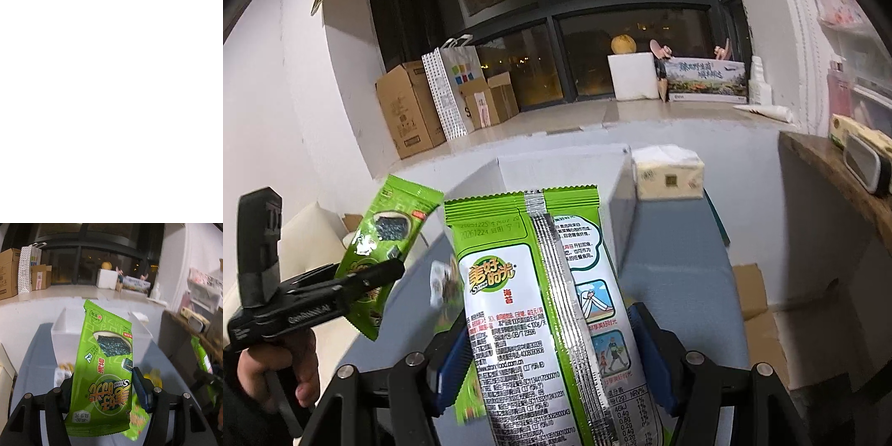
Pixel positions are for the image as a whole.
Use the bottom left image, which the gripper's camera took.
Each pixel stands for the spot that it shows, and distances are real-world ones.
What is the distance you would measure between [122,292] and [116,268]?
0.302 metres

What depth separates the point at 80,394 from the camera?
0.071 meters

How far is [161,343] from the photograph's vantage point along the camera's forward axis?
978mm

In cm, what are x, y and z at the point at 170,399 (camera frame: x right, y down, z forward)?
(4.8, 5.0, 6.2)

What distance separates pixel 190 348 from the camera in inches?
41.65

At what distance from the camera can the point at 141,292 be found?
945 millimetres

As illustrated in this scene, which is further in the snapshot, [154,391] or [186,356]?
[186,356]

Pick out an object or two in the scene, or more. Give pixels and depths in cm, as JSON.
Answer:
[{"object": "white box", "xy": [65, 332], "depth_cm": 23.7}, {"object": "green seaweed packet", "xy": [104, 369], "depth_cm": 9.7}]

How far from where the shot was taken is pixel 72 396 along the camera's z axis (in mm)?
67

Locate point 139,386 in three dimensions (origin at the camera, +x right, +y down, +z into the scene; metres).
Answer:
(0.028, 0.050, 0.090)

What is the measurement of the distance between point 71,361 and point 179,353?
4.689ft

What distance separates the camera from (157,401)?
0.210 ft

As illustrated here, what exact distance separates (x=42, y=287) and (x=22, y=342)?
0.448 meters

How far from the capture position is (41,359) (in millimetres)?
289

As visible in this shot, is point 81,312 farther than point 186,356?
No

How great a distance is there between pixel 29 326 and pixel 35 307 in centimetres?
12.5

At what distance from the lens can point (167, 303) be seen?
30.92 inches

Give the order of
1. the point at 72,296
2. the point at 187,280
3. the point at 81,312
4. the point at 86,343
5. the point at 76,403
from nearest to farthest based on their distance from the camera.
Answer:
the point at 76,403, the point at 86,343, the point at 81,312, the point at 72,296, the point at 187,280
